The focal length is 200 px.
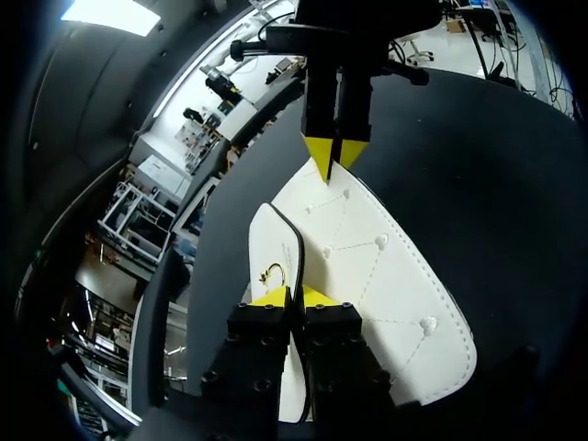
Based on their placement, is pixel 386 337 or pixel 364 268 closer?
pixel 386 337

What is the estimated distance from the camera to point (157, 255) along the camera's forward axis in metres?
2.743

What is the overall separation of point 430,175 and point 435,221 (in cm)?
5.0

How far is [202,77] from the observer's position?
3758mm

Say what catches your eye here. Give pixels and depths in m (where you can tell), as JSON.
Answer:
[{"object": "thin black cord", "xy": [301, 248]}, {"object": "bag", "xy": [386, 277], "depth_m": 0.085}, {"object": "small gold fitting", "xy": [268, 272]}]

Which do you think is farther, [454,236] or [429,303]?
[454,236]

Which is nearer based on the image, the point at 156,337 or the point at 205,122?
the point at 156,337

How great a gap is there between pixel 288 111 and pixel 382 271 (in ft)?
2.250

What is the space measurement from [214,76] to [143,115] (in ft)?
15.585

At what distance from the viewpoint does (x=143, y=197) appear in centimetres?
334.3

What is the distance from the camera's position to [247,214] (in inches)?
14.97

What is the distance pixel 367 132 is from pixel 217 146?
2.444 m

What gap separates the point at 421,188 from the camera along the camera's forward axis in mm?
150

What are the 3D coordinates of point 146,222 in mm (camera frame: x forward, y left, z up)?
(3110, 2970, -85)

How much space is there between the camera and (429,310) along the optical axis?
0.197 feet

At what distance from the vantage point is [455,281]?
94 millimetres

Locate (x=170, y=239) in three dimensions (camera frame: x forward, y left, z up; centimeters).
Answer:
(329.1, 244.3, -41.1)

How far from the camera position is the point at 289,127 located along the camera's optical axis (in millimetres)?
508
